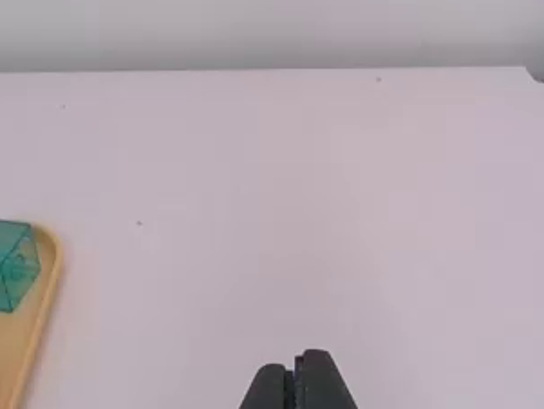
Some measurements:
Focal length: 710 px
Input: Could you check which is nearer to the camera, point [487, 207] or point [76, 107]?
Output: point [487, 207]
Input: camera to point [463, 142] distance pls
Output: 0.476 m
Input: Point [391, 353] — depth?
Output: 0.338 m
